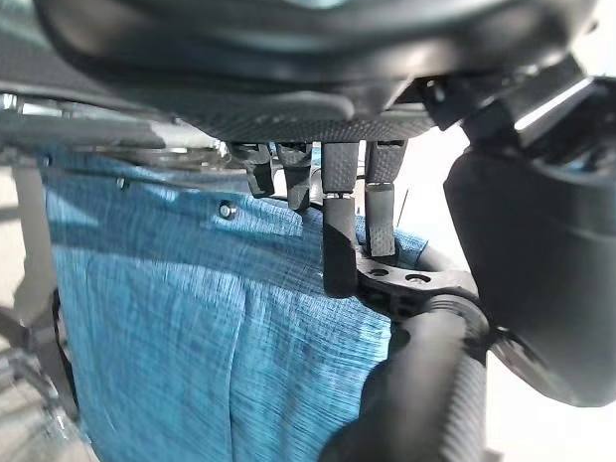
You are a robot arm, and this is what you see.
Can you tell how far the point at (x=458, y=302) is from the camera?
3.5 inches.
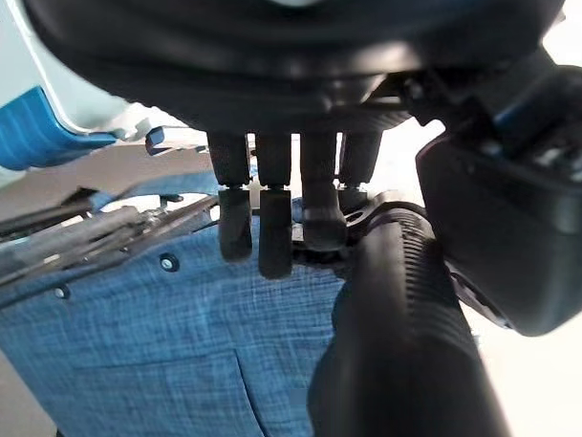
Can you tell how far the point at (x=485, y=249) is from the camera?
2.5 inches.
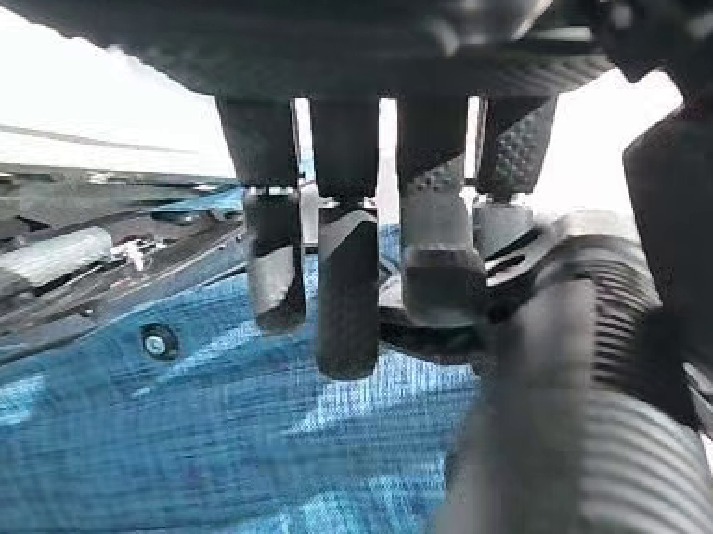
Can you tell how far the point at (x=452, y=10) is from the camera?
2.4 inches.
